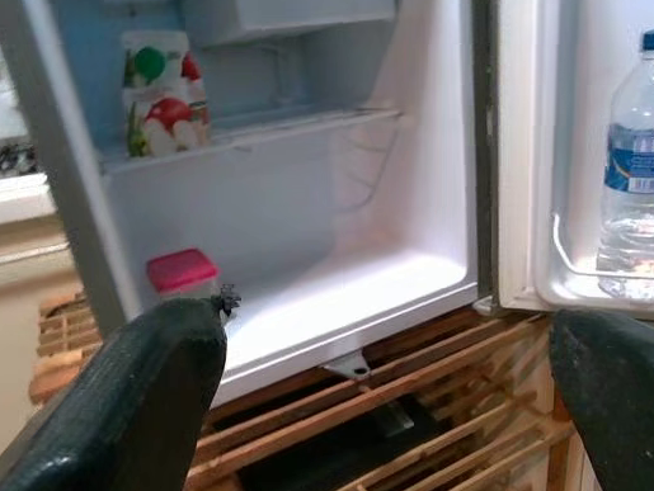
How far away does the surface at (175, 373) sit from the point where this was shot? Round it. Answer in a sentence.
The camera sees the surface at (175, 373) at a depth of 8 centimeters.
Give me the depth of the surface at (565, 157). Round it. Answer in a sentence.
From the viewpoint of this photo, the surface at (565, 157) is 43 centimeters away.
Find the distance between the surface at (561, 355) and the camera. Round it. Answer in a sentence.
The estimated depth of the surface at (561, 355) from the camera is 9 centimeters.
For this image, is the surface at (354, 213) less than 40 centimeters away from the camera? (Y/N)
N
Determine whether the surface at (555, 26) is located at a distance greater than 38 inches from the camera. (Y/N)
N
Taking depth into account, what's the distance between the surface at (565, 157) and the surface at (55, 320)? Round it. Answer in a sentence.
The direct distance between the surface at (565, 157) and the surface at (55, 320) works out to 69 centimeters.
